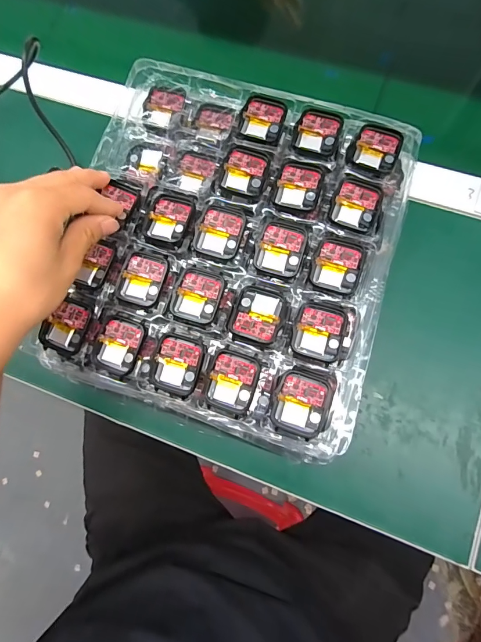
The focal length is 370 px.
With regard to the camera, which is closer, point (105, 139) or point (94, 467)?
point (105, 139)

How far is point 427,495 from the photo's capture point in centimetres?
30.4

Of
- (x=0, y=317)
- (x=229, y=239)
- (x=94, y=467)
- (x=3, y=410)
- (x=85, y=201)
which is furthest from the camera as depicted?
(x=3, y=410)

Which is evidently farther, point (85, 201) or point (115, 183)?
point (115, 183)

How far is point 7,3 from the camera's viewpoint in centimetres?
109.2

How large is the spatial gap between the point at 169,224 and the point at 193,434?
0.182 meters

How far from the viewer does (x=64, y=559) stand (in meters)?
0.959

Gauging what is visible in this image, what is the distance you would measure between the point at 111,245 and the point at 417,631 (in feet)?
3.930

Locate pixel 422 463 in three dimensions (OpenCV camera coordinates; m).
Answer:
(0.154, 0.121, 0.310)

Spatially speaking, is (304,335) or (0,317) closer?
(0,317)

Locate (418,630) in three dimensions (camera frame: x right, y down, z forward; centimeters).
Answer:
(45.4, 78.7, 93.5)

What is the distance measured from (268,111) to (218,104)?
0.053 m

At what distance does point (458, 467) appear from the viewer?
307mm

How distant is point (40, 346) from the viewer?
0.303 meters

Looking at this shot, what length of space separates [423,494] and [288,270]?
0.216 m

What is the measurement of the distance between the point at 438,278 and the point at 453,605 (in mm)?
1023

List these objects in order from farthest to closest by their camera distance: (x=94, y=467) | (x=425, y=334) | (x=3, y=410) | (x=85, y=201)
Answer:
(x=3, y=410) > (x=94, y=467) > (x=425, y=334) > (x=85, y=201)

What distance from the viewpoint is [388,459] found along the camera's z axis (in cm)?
31.4

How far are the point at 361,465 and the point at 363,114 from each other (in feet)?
0.985

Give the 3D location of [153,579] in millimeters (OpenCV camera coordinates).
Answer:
(-90, 269, 382)

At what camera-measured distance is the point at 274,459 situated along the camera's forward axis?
0.314 metres

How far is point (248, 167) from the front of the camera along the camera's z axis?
0.307 m

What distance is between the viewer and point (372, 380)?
330 millimetres
